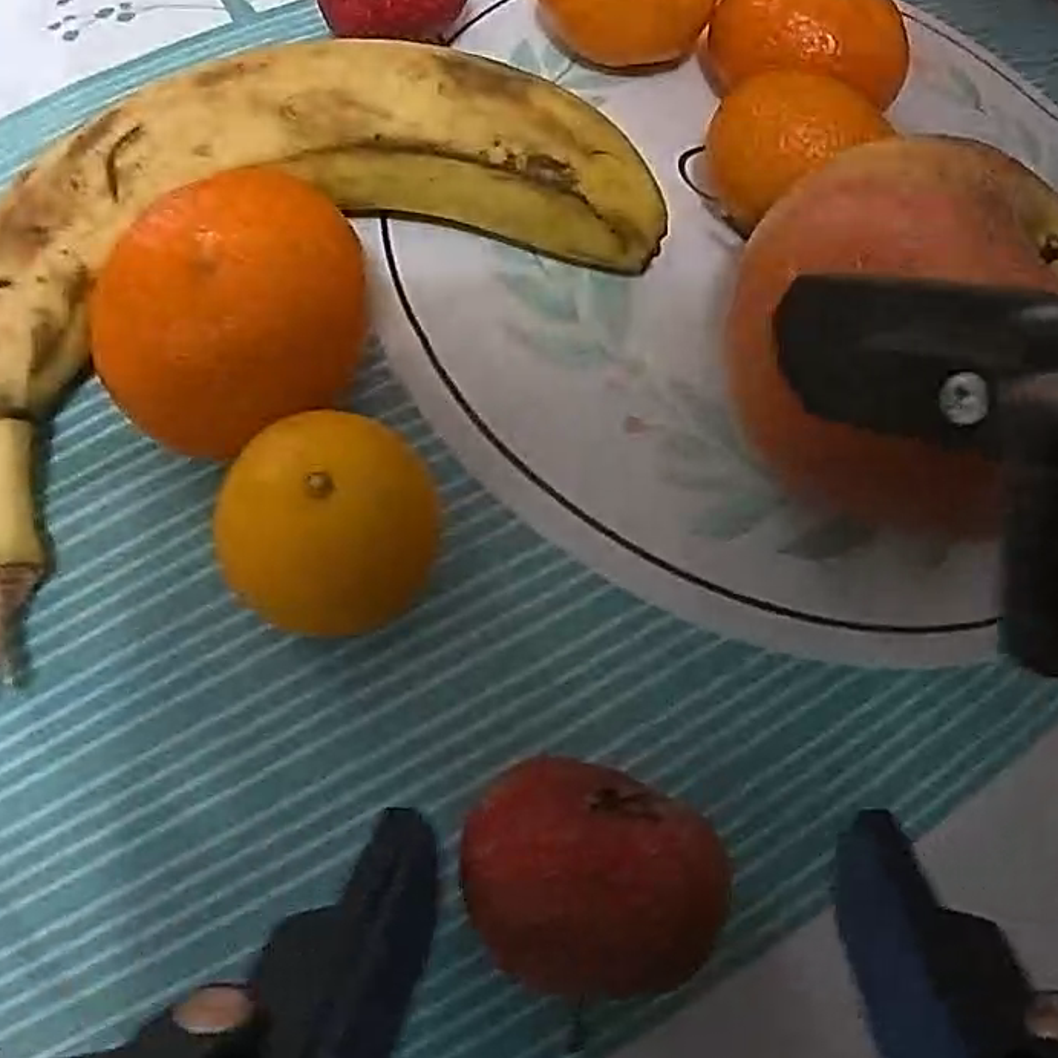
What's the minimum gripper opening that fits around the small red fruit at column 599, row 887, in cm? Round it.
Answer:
4 cm.
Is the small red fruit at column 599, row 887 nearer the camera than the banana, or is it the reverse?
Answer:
The small red fruit.
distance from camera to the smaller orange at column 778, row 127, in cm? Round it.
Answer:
15 cm.
